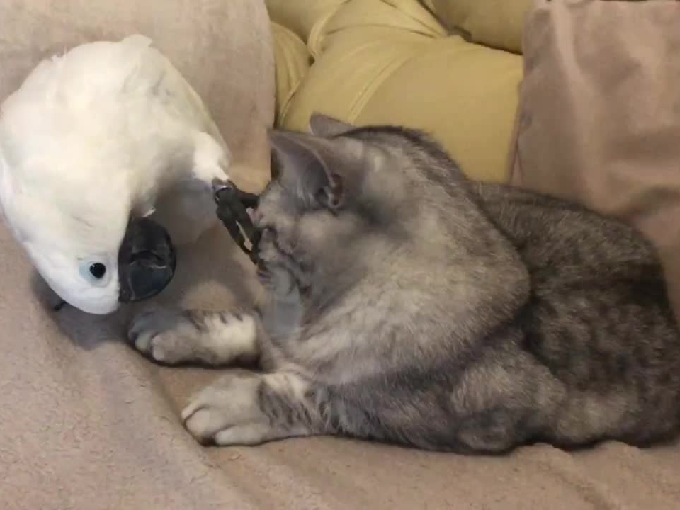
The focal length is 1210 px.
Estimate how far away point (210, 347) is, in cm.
94.5
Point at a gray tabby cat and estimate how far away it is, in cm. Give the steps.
Pixel: (429, 312)
Edges: (139, 316), (678, 334)
Apparent size = sqrt((678 - 139)^2 + (334 - 316)^2) = 539 px
Actual size: about 40.0 cm
Distance from the camera = focal length * actual size / apparent size = 1210 * 40.0 / 539 = 89.8 cm
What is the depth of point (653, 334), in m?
0.946
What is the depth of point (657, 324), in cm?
95.2
